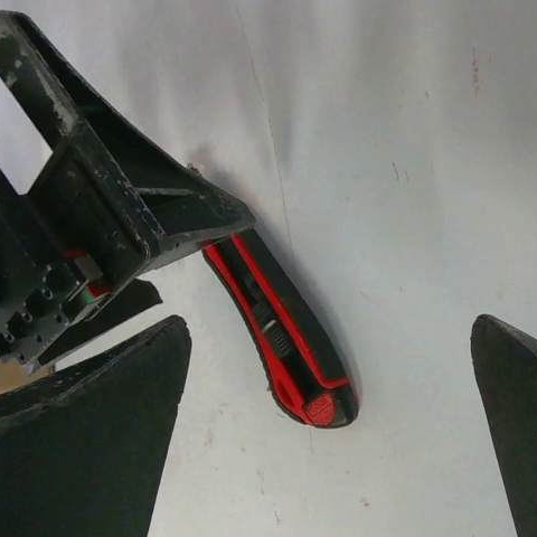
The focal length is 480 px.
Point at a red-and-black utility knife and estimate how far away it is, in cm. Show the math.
Pixel: (308, 377)
Edge pixels: (256, 346), (314, 317)
Size in the image = sqrt((314 - 256)^2 + (346 - 317)^2) = 65 px
Real size ≈ 3.5 cm
Distance from the camera = focal length * real size / size in the image = 480 * 3.5 / 65 = 25.8 cm
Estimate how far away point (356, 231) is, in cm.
24.4
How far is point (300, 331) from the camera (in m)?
0.240
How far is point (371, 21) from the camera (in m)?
0.242
